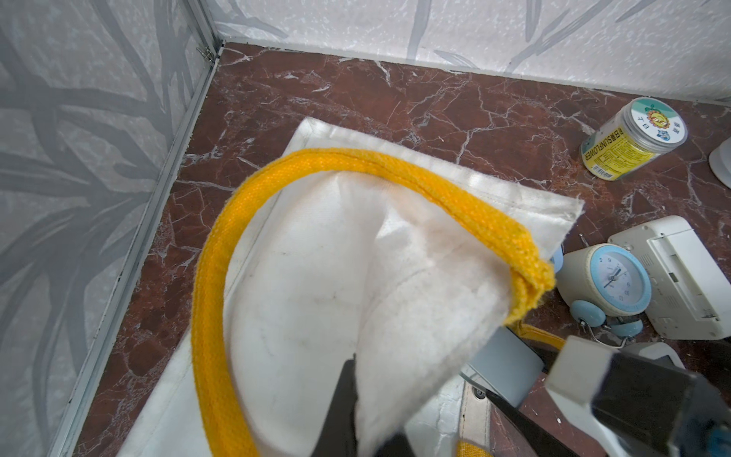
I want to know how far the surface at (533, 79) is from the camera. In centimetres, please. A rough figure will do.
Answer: ~51 cm
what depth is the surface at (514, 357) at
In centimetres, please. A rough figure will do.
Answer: ~20 cm
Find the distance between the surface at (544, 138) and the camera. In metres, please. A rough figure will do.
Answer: ~0.45 m
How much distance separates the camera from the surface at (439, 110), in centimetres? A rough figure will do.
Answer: ~45 cm
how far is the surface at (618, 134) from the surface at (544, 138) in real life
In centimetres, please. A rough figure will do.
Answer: ~9 cm
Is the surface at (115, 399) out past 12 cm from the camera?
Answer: yes
